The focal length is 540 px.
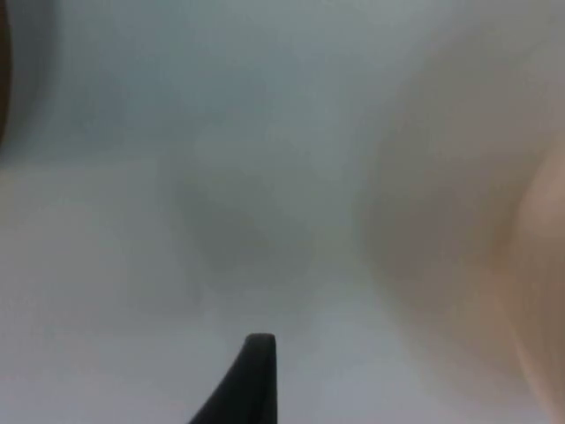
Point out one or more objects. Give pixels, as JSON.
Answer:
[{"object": "bowl", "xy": [538, 292]}]

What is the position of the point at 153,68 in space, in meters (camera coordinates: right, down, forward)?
(-0.033, -0.038, 0.136)

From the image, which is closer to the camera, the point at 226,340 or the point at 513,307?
the point at 226,340

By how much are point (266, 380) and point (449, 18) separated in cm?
12.1

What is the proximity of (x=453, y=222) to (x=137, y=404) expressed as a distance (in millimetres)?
106

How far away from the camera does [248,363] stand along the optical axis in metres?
0.100

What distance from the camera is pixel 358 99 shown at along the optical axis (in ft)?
0.506

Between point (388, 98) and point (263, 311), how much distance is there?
0.071 meters

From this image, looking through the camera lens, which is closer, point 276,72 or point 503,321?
point 276,72

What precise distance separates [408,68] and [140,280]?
96 mm

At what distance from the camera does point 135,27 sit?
0.134 metres

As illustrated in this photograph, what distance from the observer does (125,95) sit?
0.135 meters

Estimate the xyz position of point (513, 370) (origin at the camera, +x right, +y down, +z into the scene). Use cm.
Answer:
(7.6, 5.0, 18.4)

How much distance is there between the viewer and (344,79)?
15.2cm

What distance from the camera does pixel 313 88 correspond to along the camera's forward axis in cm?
15.0

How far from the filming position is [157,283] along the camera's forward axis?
142 mm

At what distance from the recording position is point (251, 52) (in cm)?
14.3
